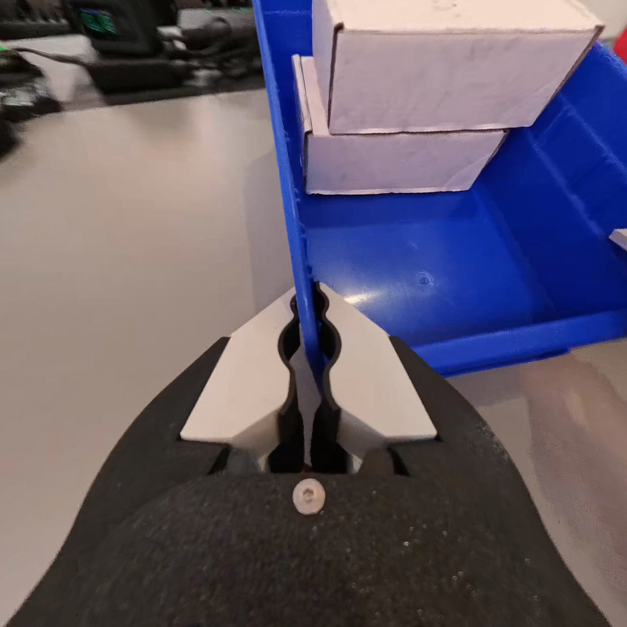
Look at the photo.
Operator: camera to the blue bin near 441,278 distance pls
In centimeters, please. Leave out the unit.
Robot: 21.6
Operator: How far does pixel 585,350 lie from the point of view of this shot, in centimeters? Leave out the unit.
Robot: 21.1
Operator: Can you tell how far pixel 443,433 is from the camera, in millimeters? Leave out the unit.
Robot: 65
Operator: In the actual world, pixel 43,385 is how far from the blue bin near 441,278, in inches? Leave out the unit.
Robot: 12.3
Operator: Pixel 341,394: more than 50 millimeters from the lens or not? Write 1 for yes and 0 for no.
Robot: 1
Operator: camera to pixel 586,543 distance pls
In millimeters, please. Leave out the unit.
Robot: 162
